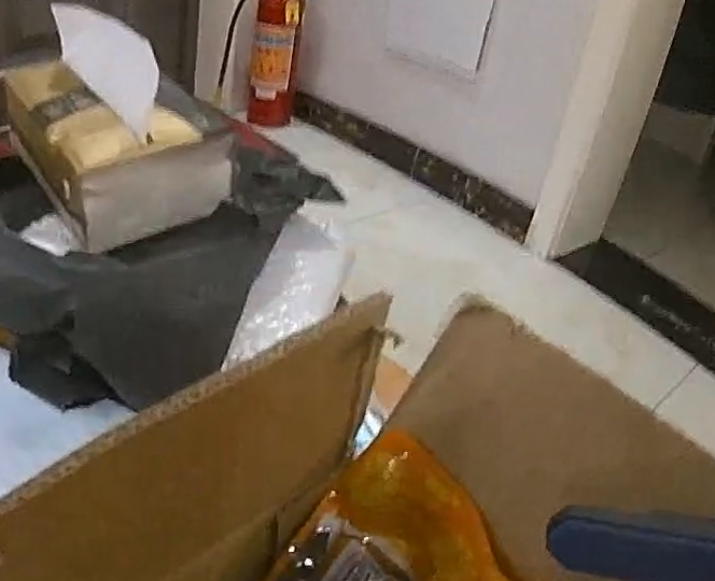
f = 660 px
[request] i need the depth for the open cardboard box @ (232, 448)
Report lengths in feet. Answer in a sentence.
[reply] The open cardboard box @ (232, 448) sits about 0.5 feet away.
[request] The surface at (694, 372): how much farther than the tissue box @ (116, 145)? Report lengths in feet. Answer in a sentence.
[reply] Depth difference is 3.3 feet.
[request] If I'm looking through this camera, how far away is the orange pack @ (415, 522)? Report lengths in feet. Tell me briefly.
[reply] Looks like 0.7 feet.
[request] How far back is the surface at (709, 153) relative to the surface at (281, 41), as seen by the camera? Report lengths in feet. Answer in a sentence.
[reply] The surface at (709, 153) sits 2.2 feet further back.
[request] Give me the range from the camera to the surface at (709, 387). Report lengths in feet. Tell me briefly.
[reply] Roughly 4.3 feet from the viewpoint.
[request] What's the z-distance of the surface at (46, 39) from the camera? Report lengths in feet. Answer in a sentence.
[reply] I'd estimate 5.8 feet.
